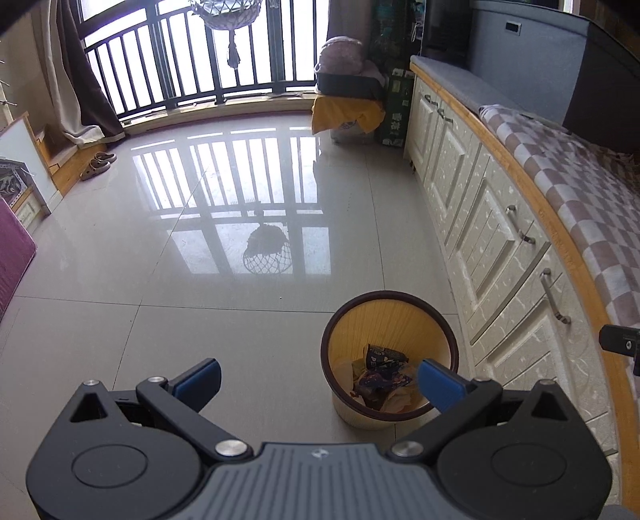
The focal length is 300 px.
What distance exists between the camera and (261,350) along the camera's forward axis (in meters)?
0.787

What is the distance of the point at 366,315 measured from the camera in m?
0.605

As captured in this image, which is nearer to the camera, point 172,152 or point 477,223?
point 477,223

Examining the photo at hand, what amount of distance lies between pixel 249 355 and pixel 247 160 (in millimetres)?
1060

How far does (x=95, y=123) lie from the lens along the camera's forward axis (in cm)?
154.6

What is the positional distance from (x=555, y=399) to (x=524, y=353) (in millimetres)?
505

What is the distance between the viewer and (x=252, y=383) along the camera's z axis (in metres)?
0.730

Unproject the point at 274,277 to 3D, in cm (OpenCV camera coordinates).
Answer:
(-14.2, -4.5, 93.7)

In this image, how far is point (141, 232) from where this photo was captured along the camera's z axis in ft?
3.583

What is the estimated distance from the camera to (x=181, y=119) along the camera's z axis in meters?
1.775

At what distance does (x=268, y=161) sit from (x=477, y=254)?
1.102 meters

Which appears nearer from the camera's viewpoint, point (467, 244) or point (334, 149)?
point (467, 244)

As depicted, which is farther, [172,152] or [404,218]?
[172,152]

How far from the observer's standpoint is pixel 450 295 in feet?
2.901

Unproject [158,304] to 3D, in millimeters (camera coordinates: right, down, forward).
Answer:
(-527, 43, 878)

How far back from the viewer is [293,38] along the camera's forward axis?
1399 mm

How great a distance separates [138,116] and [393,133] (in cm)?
197.1

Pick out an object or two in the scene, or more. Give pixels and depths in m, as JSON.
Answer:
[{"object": "round bin", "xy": [436, 320], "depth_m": 0.538}, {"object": "yellow-draped box", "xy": [348, 114], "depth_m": 1.248}, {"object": "dark paper cup", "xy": [382, 356], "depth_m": 0.659}, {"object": "green carton", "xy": [394, 108], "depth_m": 1.257}]
